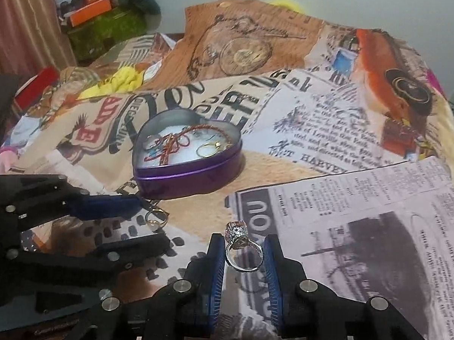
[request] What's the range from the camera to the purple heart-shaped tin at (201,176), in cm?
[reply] 18.6 cm
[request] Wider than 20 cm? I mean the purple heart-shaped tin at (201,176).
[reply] No
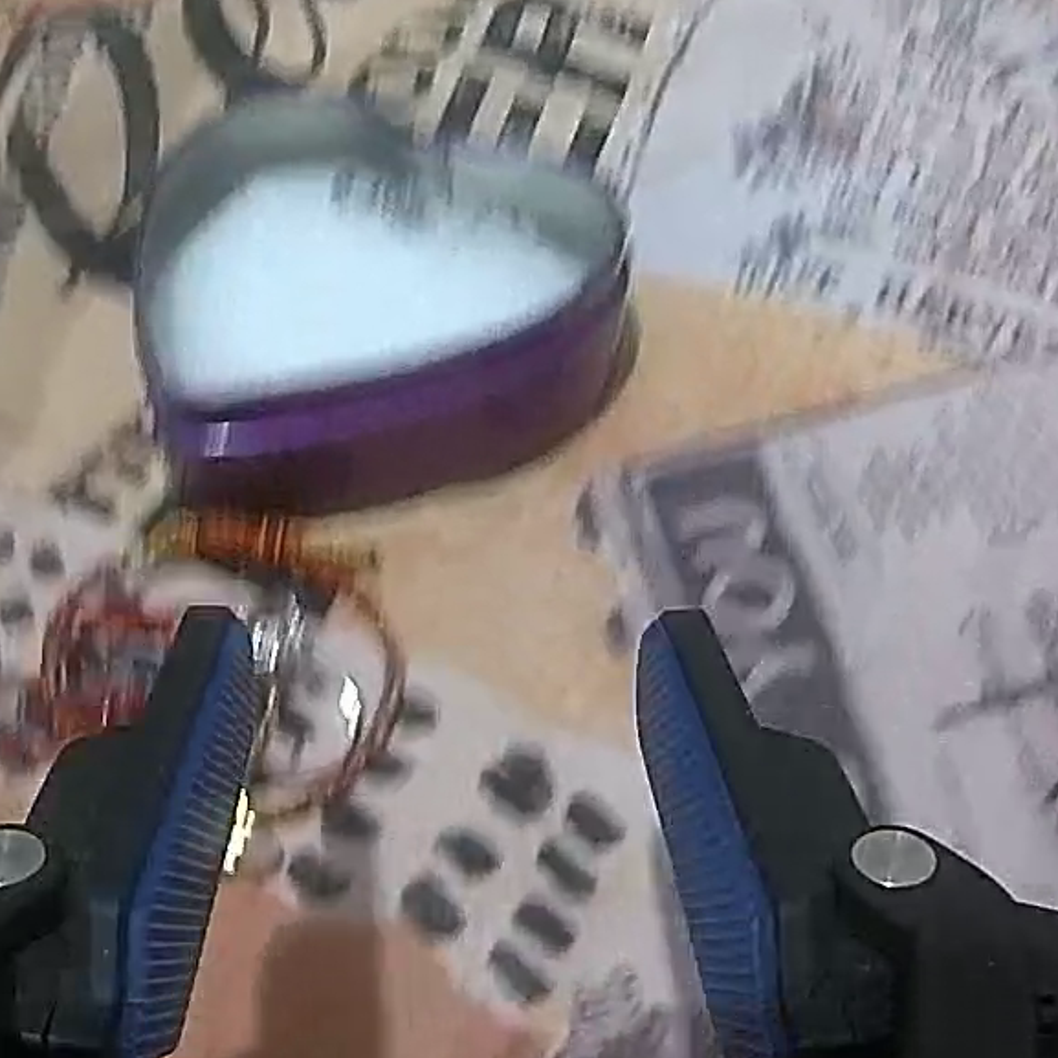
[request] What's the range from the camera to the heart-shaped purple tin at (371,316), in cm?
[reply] 22.1 cm
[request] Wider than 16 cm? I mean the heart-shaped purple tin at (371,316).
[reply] No
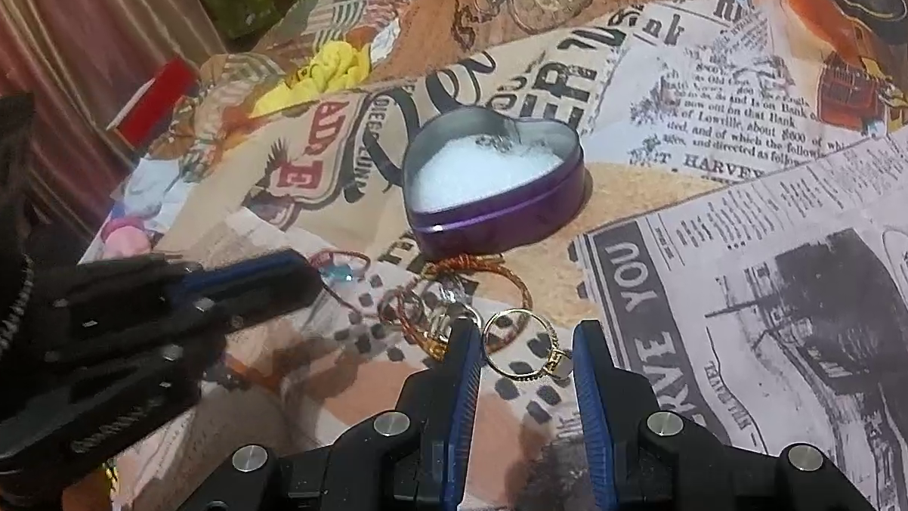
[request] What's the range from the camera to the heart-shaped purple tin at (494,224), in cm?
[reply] 22.5 cm
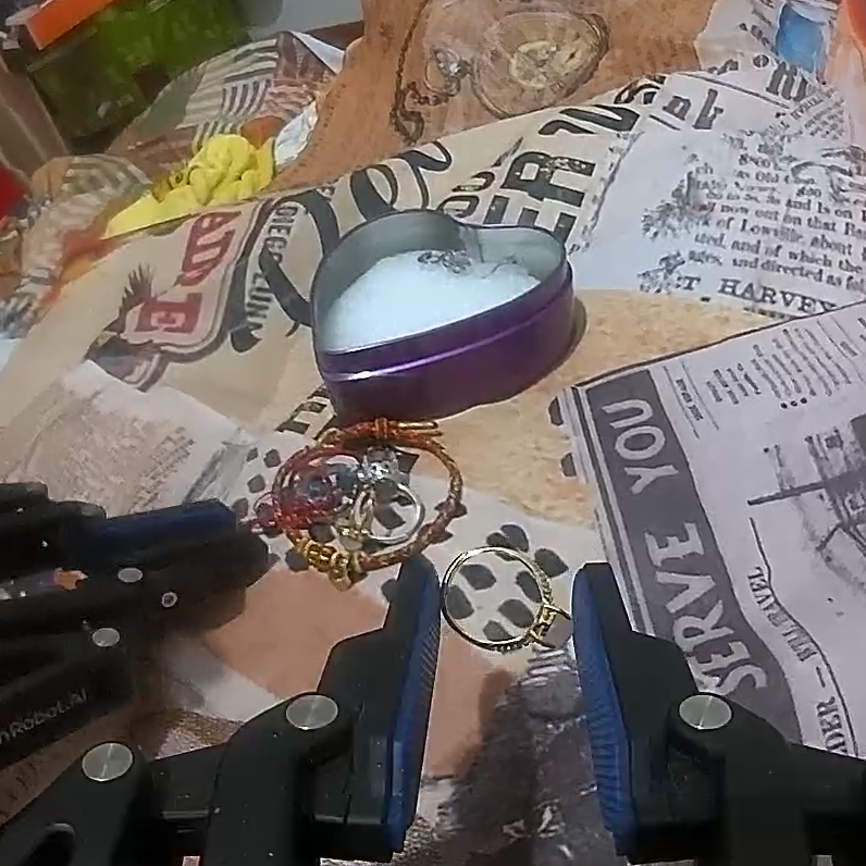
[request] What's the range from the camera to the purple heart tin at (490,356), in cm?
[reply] 22.7 cm
